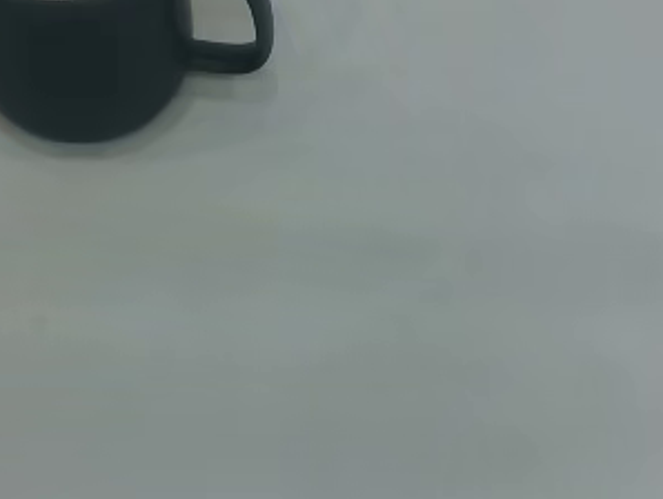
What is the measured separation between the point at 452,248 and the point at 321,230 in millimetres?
54

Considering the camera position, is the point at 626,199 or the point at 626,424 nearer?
the point at 626,424

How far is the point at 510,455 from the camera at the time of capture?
0.51m

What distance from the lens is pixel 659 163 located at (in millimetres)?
581

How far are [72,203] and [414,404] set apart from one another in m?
0.16

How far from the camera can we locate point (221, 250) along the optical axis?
0.55 metres

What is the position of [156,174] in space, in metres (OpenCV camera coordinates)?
(-0.073, -0.031, 0.562)

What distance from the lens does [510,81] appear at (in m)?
0.60

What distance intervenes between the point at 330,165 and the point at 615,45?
0.14 m

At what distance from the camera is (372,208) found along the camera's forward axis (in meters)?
0.56

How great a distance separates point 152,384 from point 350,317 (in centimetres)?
8.3

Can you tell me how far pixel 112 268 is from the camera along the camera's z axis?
1.764ft

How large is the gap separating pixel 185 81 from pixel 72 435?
0.17m

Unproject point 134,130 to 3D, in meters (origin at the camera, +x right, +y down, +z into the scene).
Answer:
(-0.083, -0.050, 0.571)

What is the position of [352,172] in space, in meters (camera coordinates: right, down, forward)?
(0.009, -0.032, 0.569)

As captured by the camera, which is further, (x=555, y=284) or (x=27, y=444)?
(x=555, y=284)

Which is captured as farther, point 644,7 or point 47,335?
point 644,7

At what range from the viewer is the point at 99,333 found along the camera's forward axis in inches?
20.58

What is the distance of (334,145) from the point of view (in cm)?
57.5

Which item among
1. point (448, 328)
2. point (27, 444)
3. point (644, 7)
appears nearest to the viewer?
point (27, 444)

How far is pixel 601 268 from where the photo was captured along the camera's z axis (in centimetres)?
55.3

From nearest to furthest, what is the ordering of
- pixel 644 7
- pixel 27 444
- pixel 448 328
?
pixel 27 444
pixel 448 328
pixel 644 7

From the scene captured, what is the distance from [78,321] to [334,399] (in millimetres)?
105
